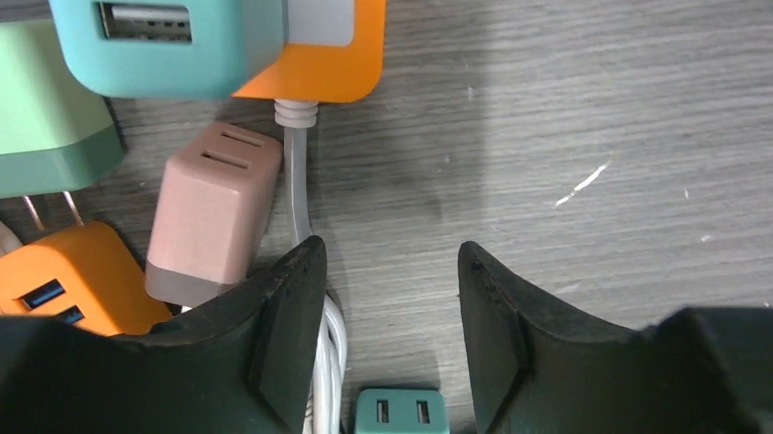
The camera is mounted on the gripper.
- If I rotate the picture 90 degrees clockwise, is the gripper above or below the green USB charger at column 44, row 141?
- Below
- To centre the green USB charger, which direction would be productive to pan, right or left?
- Left
